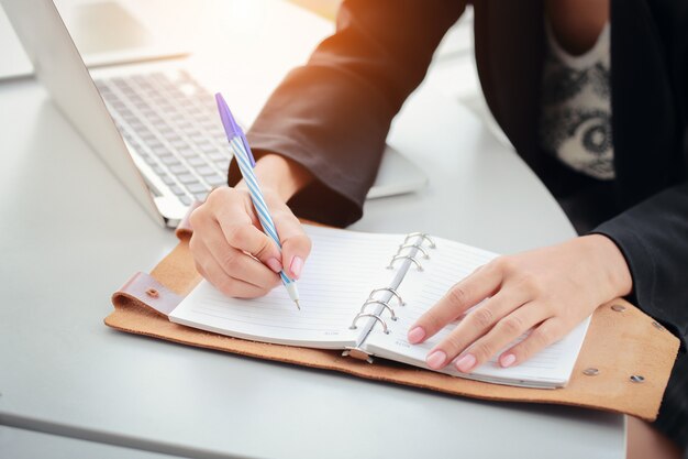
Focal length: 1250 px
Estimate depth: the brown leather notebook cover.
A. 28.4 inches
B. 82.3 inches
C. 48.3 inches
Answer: A. 28.4 inches
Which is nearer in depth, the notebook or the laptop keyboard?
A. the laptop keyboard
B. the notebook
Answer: B. the notebook
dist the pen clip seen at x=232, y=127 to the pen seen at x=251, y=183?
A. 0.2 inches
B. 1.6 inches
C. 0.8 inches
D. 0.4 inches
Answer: B. 1.6 inches
